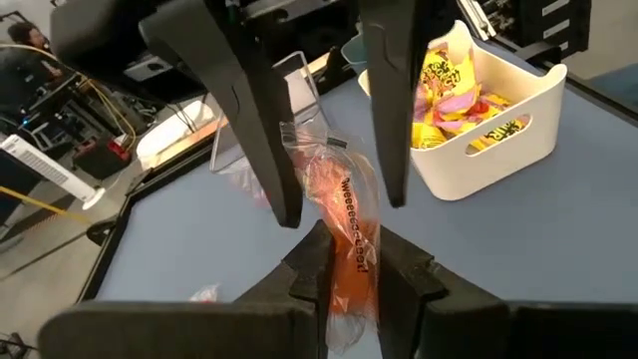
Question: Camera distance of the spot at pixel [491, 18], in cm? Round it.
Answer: 58 centimetres.

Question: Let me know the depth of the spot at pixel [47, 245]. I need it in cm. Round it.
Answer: 338 centimetres.

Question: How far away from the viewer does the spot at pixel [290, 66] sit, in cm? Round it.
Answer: 54 centimetres.

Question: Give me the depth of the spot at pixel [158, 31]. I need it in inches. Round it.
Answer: 4 inches.

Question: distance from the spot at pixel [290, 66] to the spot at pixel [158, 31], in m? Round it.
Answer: 0.46 metres.

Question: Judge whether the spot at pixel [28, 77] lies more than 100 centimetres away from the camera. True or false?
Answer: True.

